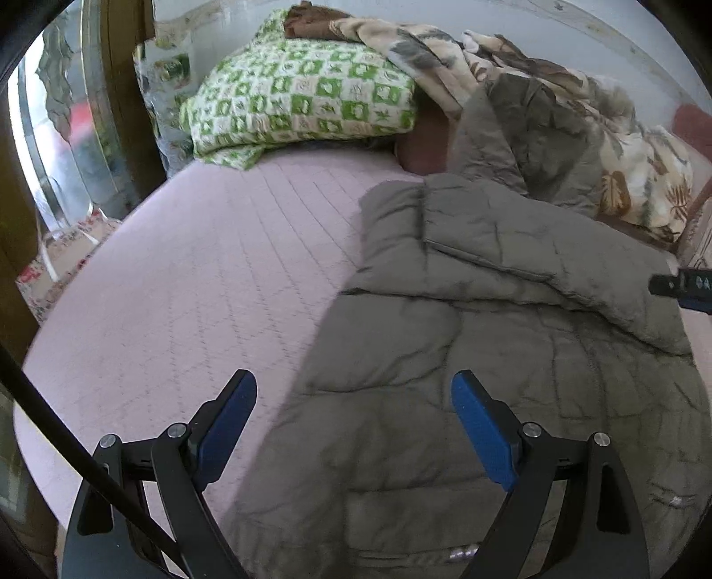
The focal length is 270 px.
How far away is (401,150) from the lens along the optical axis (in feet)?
1.660

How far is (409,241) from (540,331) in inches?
5.62

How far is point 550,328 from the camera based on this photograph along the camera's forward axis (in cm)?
20.2

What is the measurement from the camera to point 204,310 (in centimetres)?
24.9

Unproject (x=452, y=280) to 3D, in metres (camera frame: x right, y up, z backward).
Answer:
(0.078, 0.013, -0.209)

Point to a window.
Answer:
[58,133]

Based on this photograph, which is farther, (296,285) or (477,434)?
(296,285)

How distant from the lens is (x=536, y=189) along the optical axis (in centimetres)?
35.6

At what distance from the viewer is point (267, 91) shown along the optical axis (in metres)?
0.380

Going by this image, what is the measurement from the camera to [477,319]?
8.07 inches

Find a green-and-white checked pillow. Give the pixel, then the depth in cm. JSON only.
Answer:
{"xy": [303, 99], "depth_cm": 37.4}

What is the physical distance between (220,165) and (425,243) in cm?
49.7

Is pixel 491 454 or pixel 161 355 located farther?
pixel 161 355

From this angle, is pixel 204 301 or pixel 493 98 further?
pixel 493 98

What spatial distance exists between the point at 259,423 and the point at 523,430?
172 mm

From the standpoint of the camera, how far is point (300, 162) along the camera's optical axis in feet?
1.541

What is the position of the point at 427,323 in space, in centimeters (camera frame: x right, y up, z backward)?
(5.5, -1.9, -19.9)

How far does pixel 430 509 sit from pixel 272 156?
596mm

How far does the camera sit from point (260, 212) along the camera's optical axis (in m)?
0.370

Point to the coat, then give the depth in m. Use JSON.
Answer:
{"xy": [490, 339], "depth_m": 0.190}
